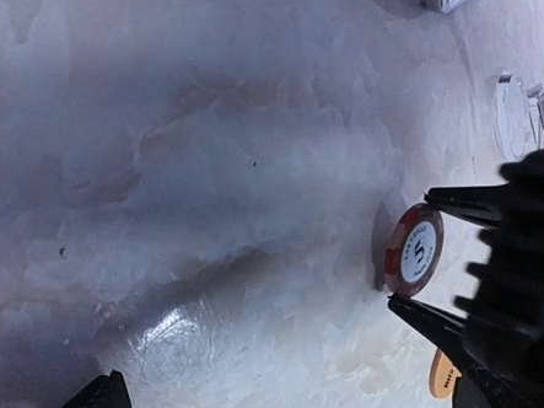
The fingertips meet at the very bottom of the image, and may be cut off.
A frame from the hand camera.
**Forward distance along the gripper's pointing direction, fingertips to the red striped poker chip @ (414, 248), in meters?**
Around 0.075 meters forward.

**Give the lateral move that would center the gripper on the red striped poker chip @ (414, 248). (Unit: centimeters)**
Roughly 5.0 centimeters right.

